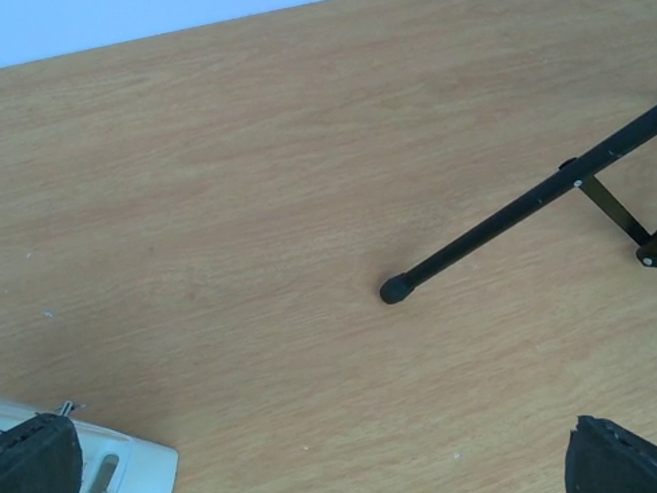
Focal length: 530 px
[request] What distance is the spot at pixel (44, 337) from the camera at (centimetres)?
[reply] About 38.4 centimetres from the camera.
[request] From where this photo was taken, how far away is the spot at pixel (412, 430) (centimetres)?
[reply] Approximately 35.1 centimetres.
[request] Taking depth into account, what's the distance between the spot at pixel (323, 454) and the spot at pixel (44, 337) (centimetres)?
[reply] They're about 22.4 centimetres apart.
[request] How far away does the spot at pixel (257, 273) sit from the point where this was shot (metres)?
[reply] It's 0.414 metres away.
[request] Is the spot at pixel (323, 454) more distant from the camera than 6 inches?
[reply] yes
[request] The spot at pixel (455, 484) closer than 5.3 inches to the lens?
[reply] no
